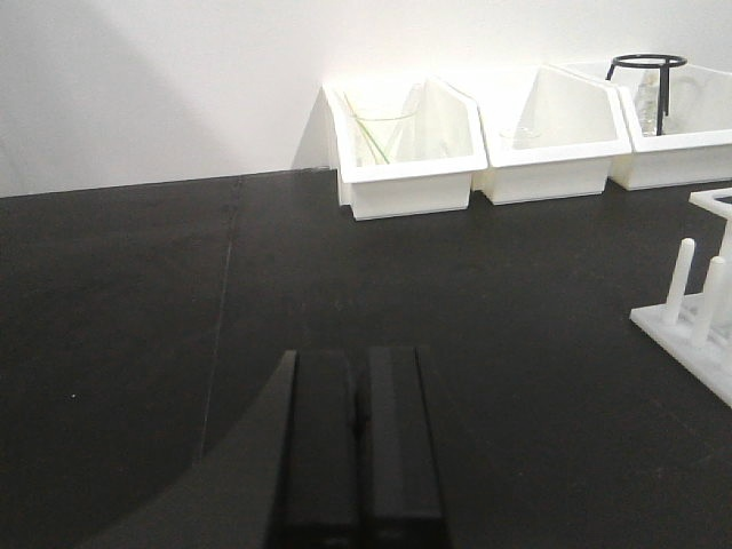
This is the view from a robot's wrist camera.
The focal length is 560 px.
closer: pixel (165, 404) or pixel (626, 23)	pixel (165, 404)
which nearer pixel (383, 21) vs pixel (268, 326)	pixel (268, 326)
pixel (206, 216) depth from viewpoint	667 millimeters
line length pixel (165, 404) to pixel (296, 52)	513 millimeters
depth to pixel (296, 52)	738 millimeters
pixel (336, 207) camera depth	668 millimeters
